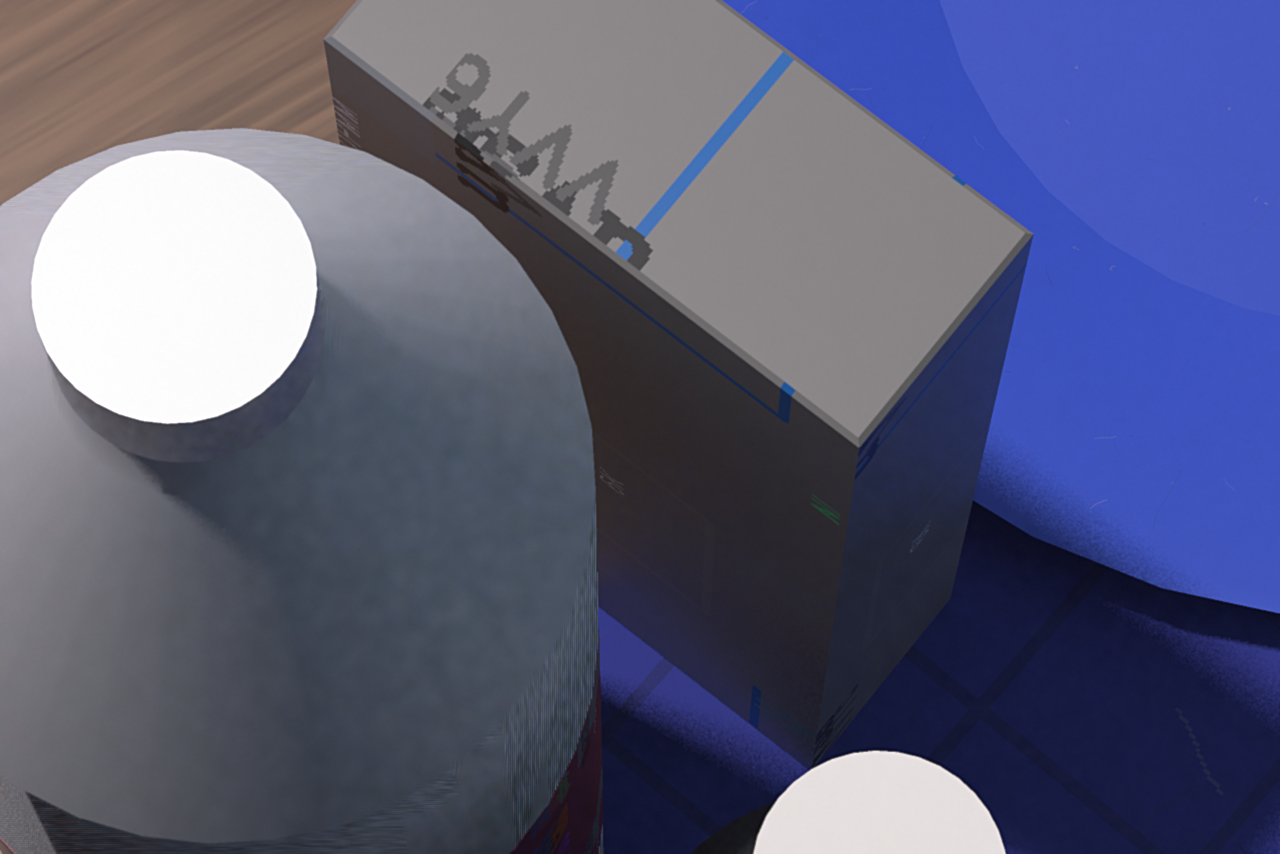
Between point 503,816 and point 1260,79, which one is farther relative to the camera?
point 1260,79

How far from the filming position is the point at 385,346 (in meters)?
0.632

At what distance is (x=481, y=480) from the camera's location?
0.648m

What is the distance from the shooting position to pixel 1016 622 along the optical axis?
90.7 cm

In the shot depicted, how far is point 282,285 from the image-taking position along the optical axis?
597mm

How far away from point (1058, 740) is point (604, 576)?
7.9 cm

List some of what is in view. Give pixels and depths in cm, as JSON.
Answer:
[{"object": "bottle", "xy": [287, 516], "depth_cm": 62.4}]

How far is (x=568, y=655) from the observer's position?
687 millimetres

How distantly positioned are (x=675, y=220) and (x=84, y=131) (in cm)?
23.1

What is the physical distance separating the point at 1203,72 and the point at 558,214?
23.3 cm

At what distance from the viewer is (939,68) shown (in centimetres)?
92.7

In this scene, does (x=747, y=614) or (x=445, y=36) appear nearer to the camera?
(x=445, y=36)

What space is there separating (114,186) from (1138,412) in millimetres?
334

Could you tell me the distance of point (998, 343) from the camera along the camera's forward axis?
759 millimetres

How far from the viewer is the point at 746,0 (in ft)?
3.019

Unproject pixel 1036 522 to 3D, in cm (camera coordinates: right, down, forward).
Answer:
(6.2, 1.5, 89.1)

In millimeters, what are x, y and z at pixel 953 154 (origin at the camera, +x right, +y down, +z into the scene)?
(51, -44, 921)

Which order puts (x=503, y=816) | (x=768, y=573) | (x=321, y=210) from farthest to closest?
1. (x=768, y=573)
2. (x=503, y=816)
3. (x=321, y=210)
